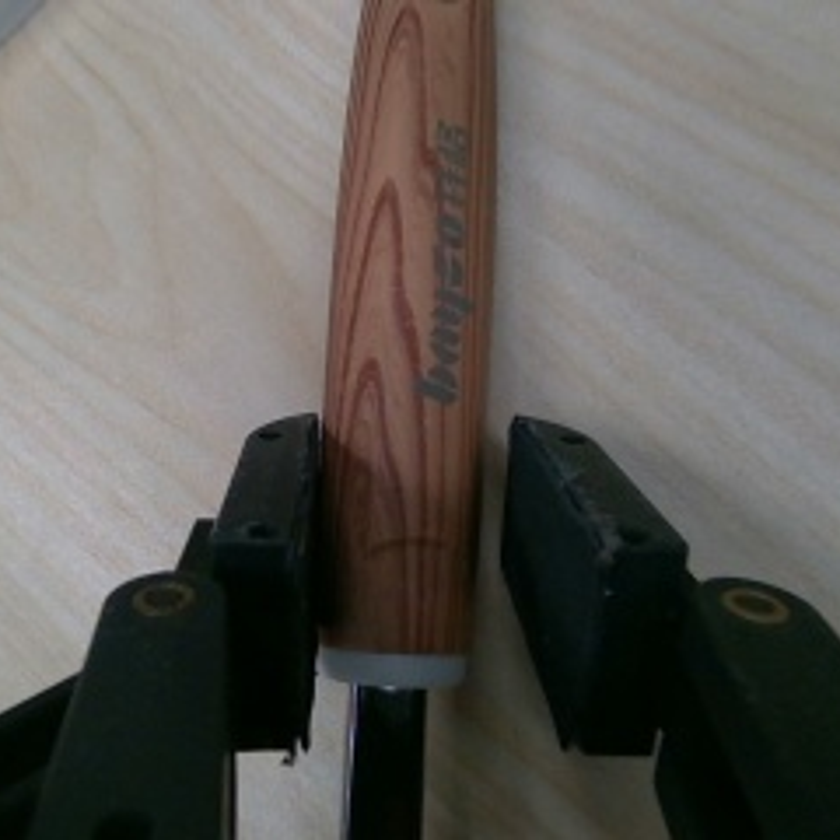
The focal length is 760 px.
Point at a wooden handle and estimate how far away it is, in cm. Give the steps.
Position in the image: (414, 232)
Edges: (332, 321), (489, 330)
Size in the image = sqrt((489 - 332)^2 + (330 - 321)^2) = 157 px
Real size ≈ 1.9 cm
Distance = focal length * real size / size in the image = 760 * 1.9 / 157 = 9.2 cm
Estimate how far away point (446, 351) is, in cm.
8.9
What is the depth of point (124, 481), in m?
0.127
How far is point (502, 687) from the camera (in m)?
0.113
